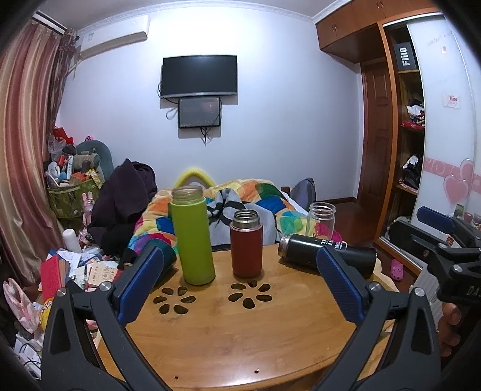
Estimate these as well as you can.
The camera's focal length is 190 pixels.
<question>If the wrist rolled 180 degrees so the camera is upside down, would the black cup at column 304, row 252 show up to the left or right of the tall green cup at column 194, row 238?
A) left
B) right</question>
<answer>A</answer>
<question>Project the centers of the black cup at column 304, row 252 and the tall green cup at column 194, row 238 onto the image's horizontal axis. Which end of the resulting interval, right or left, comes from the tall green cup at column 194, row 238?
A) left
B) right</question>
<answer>A</answer>
